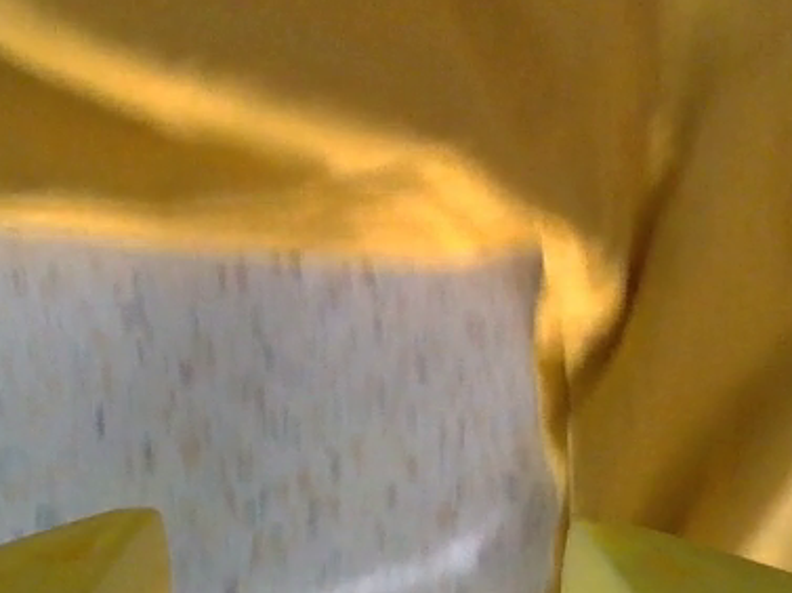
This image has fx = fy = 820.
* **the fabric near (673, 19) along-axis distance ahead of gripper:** 88 millimetres
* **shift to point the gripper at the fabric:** 56 millimetres to the right, then 44 millimetres up
